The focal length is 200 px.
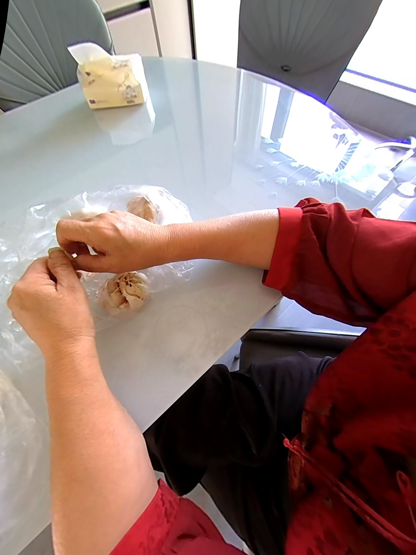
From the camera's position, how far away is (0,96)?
1.958 ft

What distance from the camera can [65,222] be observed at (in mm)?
202

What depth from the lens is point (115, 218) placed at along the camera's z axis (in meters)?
0.216

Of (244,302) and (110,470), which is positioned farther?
(244,302)

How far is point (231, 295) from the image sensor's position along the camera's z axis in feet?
0.907

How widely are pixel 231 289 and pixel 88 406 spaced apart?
0.199m

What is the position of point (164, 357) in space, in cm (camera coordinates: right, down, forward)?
(-5.5, 10.2, 24.8)

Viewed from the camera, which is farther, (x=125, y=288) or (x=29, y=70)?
(x=29, y=70)

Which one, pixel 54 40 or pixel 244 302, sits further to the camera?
pixel 54 40

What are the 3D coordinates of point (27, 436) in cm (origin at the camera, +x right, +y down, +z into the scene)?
(-17.1, 15.0, 18.6)

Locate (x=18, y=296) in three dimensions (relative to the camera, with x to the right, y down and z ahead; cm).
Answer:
(-17.1, 1.7, 17.8)

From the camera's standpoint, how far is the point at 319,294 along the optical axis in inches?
10.10

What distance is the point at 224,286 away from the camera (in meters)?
0.280

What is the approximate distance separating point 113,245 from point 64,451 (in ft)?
0.612

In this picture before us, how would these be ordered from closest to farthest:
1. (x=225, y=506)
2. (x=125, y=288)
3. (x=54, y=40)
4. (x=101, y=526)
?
1. (x=101, y=526)
2. (x=125, y=288)
3. (x=225, y=506)
4. (x=54, y=40)

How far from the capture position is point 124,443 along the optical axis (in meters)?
0.183

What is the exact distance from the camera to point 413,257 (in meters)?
0.172

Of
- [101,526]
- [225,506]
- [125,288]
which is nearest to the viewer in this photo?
[101,526]

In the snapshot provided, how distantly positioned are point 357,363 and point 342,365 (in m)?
0.017

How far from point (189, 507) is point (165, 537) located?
4.6 cm

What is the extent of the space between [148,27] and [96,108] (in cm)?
102.9

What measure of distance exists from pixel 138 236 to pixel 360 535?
32.2cm

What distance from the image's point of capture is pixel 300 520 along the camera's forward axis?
0.177 metres
